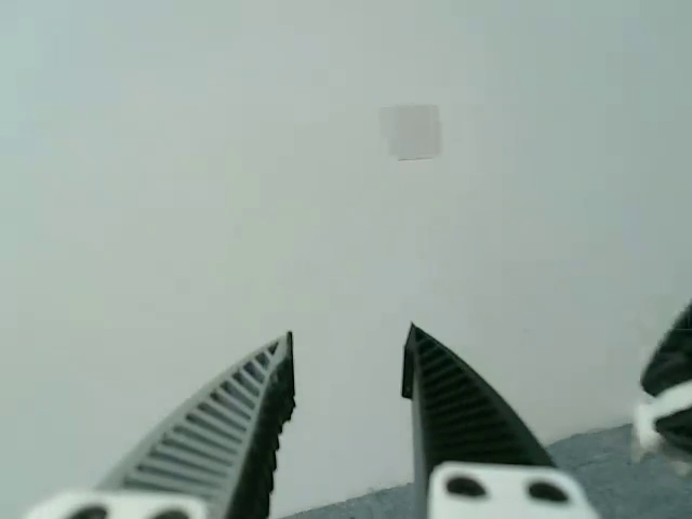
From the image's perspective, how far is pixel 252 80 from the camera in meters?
0.473

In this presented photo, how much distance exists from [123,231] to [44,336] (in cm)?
11.4

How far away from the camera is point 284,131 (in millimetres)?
477

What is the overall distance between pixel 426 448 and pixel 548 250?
48.0 cm

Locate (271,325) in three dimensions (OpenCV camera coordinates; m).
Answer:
(-0.069, 0.064, 0.469)

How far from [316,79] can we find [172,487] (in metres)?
0.458

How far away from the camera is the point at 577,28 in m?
0.529

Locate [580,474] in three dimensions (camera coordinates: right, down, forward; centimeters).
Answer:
(22.4, 20.3, 46.4)

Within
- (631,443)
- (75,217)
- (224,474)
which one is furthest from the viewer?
(631,443)

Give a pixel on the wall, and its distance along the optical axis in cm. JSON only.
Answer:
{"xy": [348, 342], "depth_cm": 48.3}

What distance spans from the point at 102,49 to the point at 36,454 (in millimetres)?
369

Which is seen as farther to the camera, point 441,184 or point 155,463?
point 441,184

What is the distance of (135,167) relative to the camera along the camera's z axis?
450 mm

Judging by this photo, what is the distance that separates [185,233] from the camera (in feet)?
1.496

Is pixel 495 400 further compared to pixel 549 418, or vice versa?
pixel 549 418

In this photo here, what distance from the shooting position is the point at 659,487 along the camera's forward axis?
42.1 centimetres

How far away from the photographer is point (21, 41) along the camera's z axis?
435mm

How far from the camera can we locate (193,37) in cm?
46.4
